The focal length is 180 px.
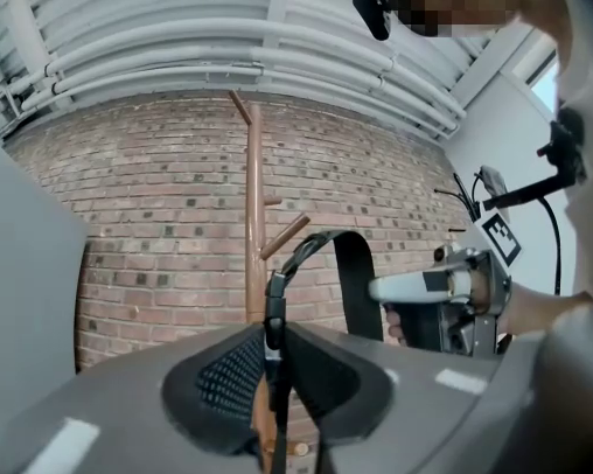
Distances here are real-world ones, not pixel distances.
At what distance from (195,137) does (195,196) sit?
0.35 metres

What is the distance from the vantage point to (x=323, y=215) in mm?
728

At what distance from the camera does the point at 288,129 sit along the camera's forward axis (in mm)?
879

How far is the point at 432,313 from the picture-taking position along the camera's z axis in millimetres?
134

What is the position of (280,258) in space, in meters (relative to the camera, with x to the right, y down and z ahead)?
(-0.055, 0.076, 0.610)

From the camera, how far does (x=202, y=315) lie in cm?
46.9

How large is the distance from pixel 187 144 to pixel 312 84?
2.941ft

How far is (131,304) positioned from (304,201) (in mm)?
743

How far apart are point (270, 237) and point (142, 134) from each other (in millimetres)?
846

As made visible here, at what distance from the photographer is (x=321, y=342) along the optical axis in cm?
8.4

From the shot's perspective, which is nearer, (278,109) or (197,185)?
(197,185)

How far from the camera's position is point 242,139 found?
0.76 m

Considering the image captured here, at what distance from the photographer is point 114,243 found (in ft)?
1.44

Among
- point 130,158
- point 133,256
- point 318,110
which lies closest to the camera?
point 133,256

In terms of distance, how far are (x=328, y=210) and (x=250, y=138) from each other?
0.47 m

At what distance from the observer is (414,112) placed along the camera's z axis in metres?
1.24

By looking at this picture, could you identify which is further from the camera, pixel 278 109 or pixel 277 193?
pixel 278 109

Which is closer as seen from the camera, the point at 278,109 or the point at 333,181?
the point at 333,181

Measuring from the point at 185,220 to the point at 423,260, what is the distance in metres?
1.11

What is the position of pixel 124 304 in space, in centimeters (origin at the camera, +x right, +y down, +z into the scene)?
(-55.3, 22.1, 39.2)

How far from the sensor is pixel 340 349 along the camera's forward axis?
2.88 inches

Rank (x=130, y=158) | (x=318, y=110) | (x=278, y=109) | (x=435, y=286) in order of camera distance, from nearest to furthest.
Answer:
(x=435, y=286) < (x=130, y=158) < (x=278, y=109) < (x=318, y=110)

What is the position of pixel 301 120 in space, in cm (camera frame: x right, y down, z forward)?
(4.4, -69.0, 94.2)
